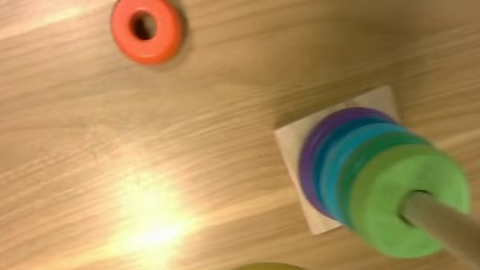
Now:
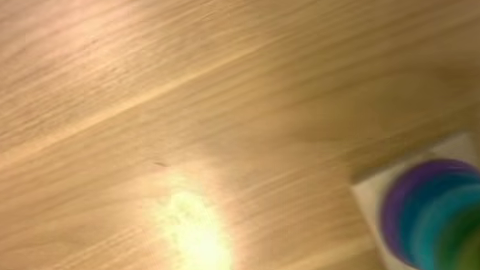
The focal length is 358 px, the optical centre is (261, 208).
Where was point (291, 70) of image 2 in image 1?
[221, 5]
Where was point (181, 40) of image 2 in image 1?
out of view
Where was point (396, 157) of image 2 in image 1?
[322, 108]
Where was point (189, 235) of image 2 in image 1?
[106, 172]
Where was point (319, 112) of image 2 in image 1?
[247, 53]
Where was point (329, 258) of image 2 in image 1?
[251, 208]
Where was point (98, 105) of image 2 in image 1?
[8, 16]
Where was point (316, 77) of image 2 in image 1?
[245, 15]
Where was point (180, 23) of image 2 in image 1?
out of view
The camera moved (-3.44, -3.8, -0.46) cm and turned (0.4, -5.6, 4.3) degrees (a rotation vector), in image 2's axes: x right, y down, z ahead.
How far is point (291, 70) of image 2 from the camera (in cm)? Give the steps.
In image 1: (221, 5)
Lens distortion: small
Without the rotation = (221, 5) rotated by (-0.4, 5.6, -4.3) degrees = (241, 12)
Parallax in y = 12 - 70 = -58 px
Pixels from centre = 12 - 208 = -196 px
Depth = (focal length * move down - pixels from centre * move ahead) / parallax = (358 * (-3.8) - (-196) * (-0.46)) / (-58) = (-1360.4 - 90.16) / (-58) = -1450.56 / (-58) = 25.0 cm
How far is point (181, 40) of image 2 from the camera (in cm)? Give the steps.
In image 1: out of view, so can't triangulate
Depth ≈ 23.5 cm
